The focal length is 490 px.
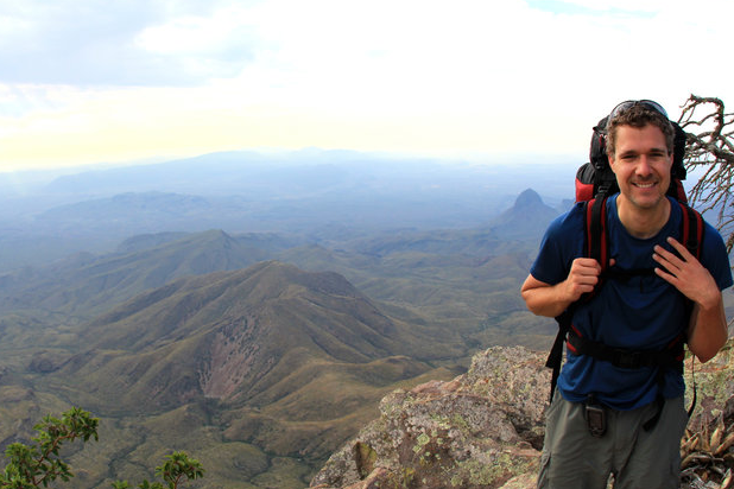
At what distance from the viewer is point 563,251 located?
448cm

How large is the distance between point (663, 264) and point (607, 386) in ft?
3.84

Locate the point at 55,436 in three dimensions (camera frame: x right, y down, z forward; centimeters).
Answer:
(-406, 250, 610)

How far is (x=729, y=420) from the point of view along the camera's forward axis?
309 inches

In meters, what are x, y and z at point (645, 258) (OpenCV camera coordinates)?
(2.35, 0.12, 4.29)

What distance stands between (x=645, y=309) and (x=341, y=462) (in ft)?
31.8

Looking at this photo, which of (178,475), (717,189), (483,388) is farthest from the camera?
(483,388)

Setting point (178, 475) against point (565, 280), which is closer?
point (565, 280)

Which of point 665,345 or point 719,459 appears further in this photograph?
point 719,459

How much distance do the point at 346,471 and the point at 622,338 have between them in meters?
9.19

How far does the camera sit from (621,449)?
15.0 ft

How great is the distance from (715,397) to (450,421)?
4.78 m

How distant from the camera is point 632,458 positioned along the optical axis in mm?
4571

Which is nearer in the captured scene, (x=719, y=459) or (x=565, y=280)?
(x=565, y=280)

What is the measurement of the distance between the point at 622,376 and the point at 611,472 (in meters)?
1.16

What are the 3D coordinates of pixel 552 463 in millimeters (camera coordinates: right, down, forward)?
(1751, 2080, 4753)

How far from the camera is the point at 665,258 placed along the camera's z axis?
416 cm

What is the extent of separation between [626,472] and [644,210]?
2.38m

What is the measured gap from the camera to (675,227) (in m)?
4.33

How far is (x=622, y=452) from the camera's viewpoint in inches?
180

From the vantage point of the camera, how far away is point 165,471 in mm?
5891

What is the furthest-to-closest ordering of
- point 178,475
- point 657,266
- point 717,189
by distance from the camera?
point 717,189 > point 178,475 > point 657,266

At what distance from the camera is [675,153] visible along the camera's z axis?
4517mm
